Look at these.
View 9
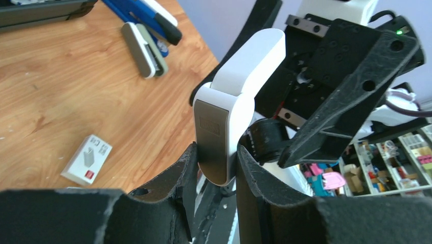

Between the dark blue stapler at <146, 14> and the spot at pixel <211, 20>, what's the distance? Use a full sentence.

Taking depth into account, the dark blue stapler at <146, 14> and the spot at pixel <211, 20> are 30.8 cm apart.

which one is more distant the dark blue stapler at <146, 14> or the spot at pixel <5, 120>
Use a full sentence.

Of the dark blue stapler at <146, 14> and the spot at pixel <5, 120>, the one farther from the camera is the dark blue stapler at <146, 14>.

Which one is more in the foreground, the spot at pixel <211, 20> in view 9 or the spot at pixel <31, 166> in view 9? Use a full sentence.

Measured from the camera, the closer of the spot at pixel <211, 20> in view 9 and the spot at pixel <31, 166> in view 9 is the spot at pixel <31, 166> in view 9.

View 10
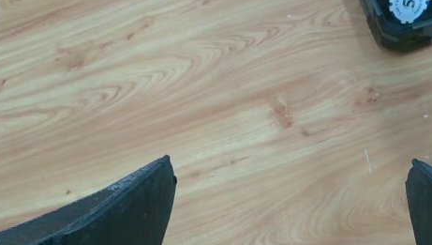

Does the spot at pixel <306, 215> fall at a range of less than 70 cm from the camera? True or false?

true

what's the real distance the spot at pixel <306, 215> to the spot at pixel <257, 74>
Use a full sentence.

Measured point to point, the spot at pixel <306, 215> and the spot at pixel <257, 74> are 15.5 cm apart.

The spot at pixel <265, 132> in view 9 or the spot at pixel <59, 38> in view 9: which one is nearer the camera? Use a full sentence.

Comparing the spot at pixel <265, 132> in view 9 and the spot at pixel <59, 38> in view 9, the smaller distance from the camera belongs to the spot at pixel <59, 38> in view 9.

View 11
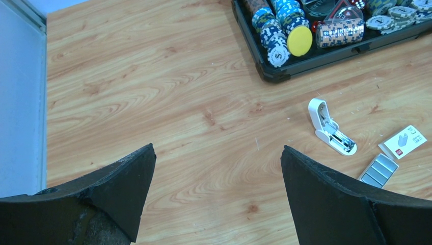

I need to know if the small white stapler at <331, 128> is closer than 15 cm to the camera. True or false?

false

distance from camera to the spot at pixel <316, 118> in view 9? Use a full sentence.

Seen from the camera, the spot at pixel <316, 118> in view 9 lies at a depth of 13.6 cm.

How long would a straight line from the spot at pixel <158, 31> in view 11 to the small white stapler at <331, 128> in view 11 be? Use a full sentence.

Going straight from the spot at pixel <158, 31> in view 11 to the small white stapler at <331, 128> in view 11 covers 40.6 cm.

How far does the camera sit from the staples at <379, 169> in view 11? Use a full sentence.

In camera coordinates, the staples at <379, 169> in view 11 has a depth of 32.3 cm.

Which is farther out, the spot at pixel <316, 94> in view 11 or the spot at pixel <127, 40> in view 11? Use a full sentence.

Ranking the spot at pixel <316, 94> in view 11 and the spot at pixel <127, 40> in view 11 by depth, the farther comes out as the spot at pixel <127, 40> in view 11.

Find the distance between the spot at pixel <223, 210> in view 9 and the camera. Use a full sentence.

The distance between the lens and the spot at pixel <223, 210> in view 9 is 43.3 cm.

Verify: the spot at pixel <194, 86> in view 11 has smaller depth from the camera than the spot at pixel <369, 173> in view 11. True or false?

false

